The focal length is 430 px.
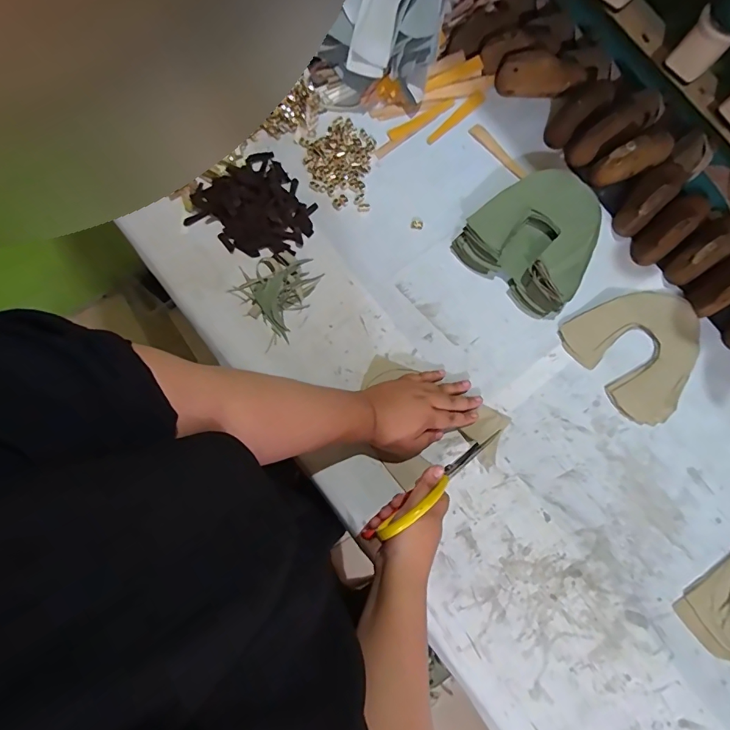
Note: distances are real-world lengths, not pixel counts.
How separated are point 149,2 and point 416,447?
2.311 feet

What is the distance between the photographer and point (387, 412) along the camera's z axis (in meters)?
0.524

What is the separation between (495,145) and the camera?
2.164 feet

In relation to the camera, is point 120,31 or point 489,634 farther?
point 120,31

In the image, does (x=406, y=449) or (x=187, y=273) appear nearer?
(x=406, y=449)

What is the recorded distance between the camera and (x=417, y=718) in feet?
1.181

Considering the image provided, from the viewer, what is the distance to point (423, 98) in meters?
0.666

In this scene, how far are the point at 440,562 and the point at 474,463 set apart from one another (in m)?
0.132

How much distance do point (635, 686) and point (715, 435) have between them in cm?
33.1

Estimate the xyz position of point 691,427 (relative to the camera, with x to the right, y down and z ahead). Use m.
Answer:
(0.438, 0.084, 0.581)

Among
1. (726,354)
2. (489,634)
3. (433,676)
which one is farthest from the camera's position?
(433,676)

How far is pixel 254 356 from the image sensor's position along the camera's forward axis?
1.946 ft

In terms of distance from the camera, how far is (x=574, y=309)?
0.613 metres

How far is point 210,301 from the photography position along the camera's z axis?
61.0 centimetres

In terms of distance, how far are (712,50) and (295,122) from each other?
54.1cm

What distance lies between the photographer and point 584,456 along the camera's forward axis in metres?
0.576

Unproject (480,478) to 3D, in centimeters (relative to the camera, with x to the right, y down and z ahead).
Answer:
(15.2, 14.9, 56.9)

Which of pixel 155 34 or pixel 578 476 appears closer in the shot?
pixel 578 476

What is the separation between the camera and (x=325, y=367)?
59.3cm

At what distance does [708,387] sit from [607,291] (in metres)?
0.182

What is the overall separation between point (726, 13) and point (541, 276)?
0.341 metres

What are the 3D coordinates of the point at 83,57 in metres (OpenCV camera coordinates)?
(-0.404, -0.442, 0.623)

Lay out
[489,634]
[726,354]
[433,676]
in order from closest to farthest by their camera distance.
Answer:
[489,634], [726,354], [433,676]
